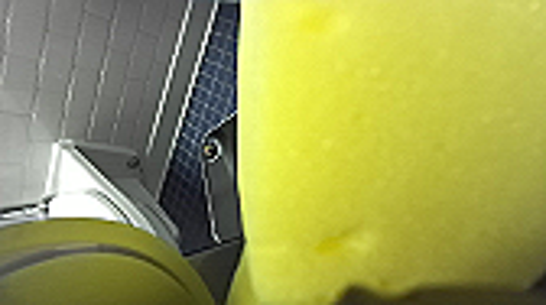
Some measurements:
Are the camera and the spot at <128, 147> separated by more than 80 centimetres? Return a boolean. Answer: true
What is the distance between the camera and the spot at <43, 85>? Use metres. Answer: 0.812
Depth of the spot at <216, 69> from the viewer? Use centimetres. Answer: 104.6
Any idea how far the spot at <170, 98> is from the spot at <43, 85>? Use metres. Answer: 0.398
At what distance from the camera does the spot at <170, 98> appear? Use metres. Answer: 1.104
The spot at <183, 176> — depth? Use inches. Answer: 45.9
